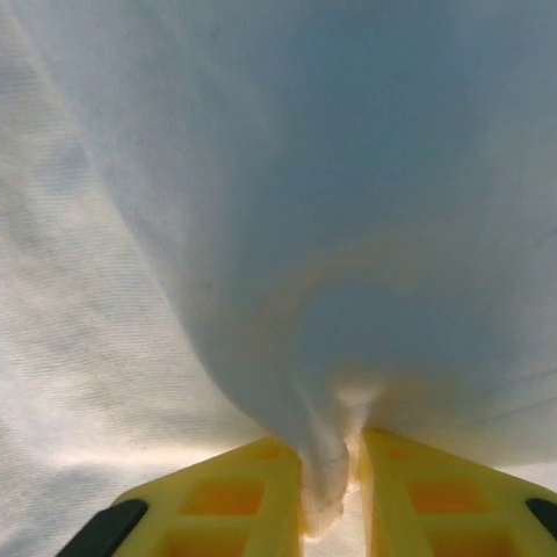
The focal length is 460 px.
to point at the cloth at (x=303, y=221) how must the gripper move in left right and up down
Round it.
1 cm to the left and 5 cm up
